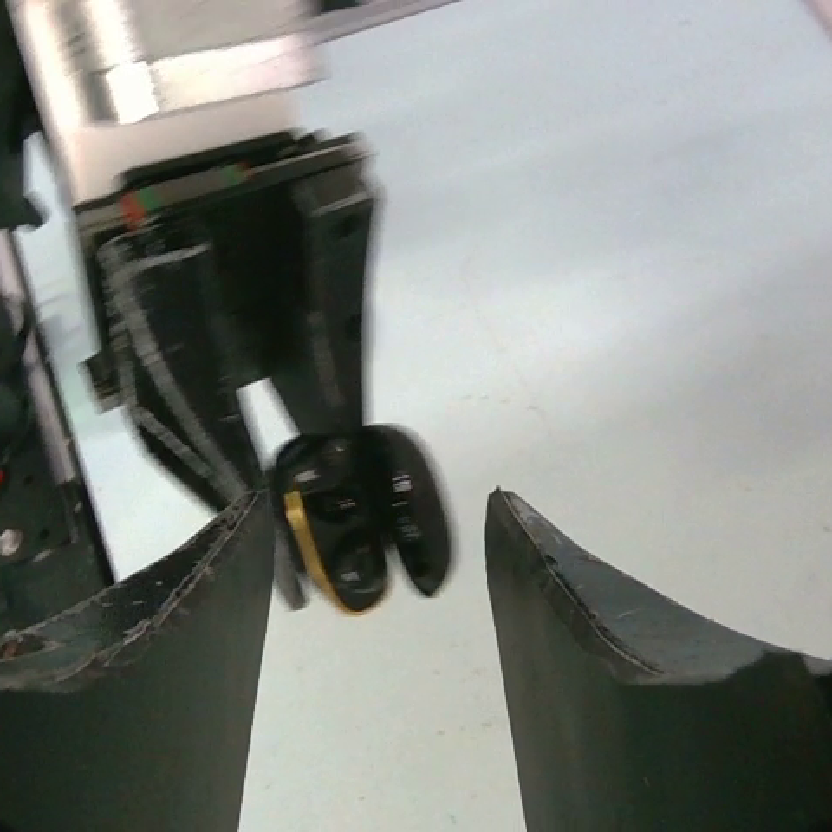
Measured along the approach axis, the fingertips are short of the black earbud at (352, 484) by 3.9cm.
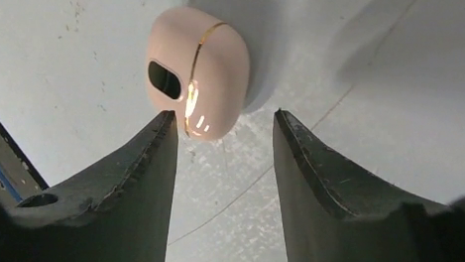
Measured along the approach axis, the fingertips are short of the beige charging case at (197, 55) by 2.1cm.
